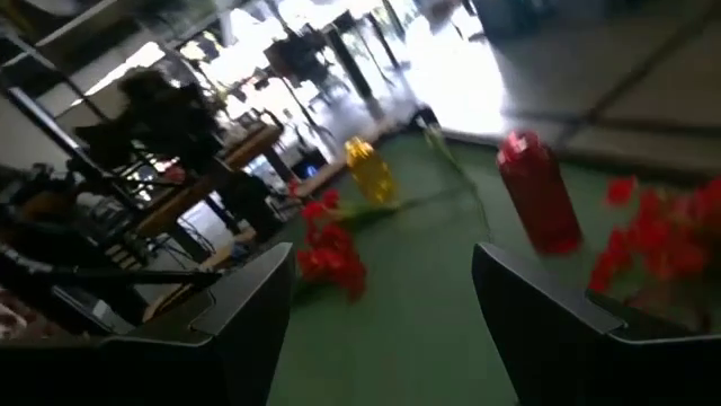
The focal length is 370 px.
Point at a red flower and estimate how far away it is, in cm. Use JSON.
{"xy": [614, 196], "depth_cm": 38.1}
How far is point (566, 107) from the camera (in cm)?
207.8
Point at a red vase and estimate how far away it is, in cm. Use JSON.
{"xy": [530, 169], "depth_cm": 32.1}
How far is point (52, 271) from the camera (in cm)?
62.2
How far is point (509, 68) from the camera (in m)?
2.87
